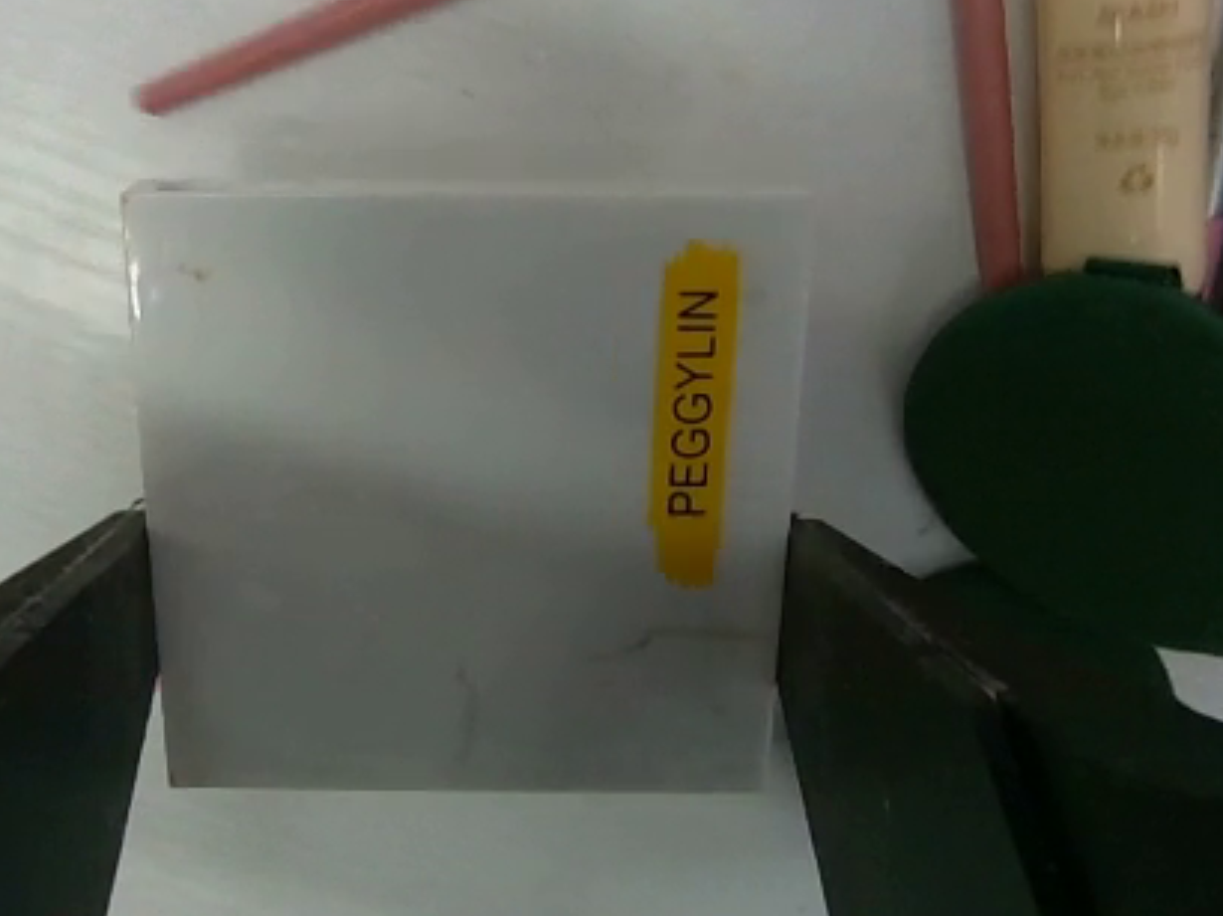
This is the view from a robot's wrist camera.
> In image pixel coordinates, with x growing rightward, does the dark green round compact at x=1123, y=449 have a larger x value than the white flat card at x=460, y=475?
yes
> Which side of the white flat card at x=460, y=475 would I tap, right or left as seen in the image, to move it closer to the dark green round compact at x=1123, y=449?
left
